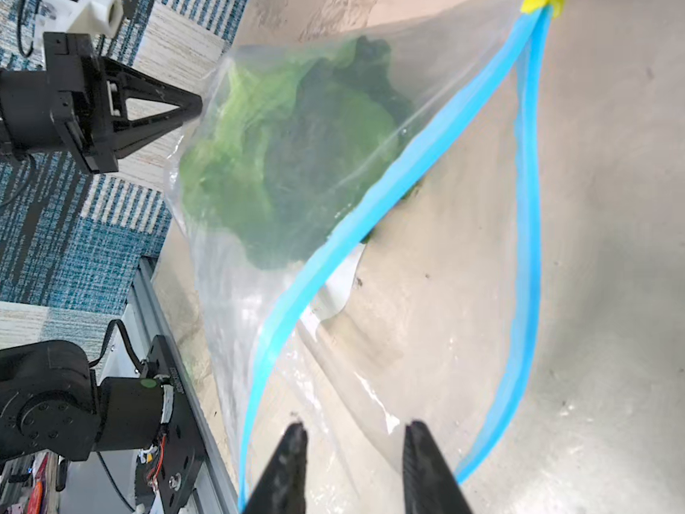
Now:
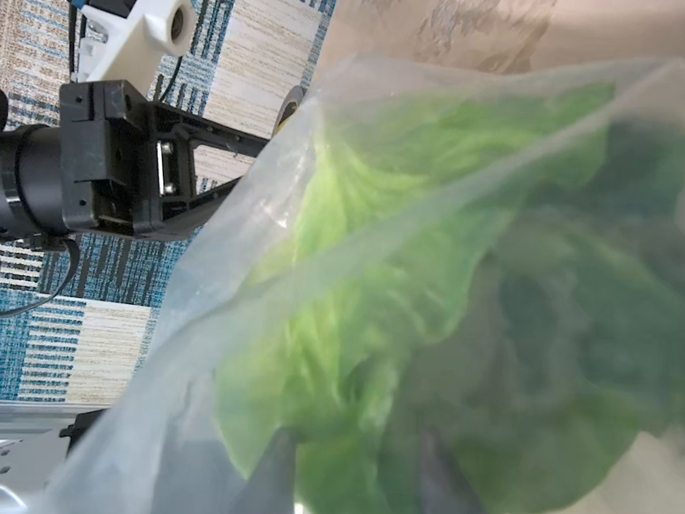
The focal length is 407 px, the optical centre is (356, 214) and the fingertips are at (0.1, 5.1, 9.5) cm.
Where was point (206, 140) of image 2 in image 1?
[138, 90]
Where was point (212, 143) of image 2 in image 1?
[142, 92]
